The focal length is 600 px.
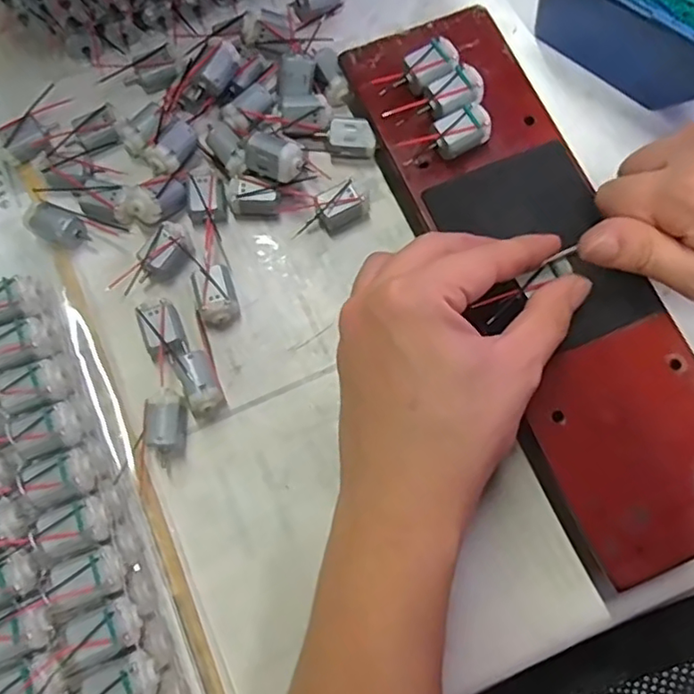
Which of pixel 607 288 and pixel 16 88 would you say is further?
pixel 16 88

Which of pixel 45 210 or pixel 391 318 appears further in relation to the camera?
pixel 45 210

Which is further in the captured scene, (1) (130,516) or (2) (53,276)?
(2) (53,276)

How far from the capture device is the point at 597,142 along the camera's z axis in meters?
0.34

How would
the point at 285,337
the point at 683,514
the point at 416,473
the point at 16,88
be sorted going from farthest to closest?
1. the point at 16,88
2. the point at 285,337
3. the point at 683,514
4. the point at 416,473

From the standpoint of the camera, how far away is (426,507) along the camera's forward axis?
0.21 m

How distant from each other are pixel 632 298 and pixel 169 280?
0.751 ft

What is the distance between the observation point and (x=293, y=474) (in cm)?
28.8

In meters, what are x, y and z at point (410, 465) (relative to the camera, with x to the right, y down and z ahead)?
(0.023, 0.042, 0.214)

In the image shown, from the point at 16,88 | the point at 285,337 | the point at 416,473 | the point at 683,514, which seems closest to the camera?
the point at 416,473

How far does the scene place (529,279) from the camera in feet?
0.88

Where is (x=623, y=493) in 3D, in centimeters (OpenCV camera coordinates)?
(12.0, 6.4, 26.2)

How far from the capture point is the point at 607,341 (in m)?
0.28

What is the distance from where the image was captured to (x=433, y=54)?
302 mm

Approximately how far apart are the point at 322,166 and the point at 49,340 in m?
0.17

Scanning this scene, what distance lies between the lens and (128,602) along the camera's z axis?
246mm

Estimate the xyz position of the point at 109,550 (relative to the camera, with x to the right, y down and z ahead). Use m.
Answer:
(-0.101, 0.086, 0.251)

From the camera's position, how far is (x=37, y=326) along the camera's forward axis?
0.900ft

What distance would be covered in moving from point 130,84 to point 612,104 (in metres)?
0.27

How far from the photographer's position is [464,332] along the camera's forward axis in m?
0.23

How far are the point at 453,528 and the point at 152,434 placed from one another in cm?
14.3

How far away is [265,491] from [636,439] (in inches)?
6.72

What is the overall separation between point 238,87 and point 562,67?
7.32 inches
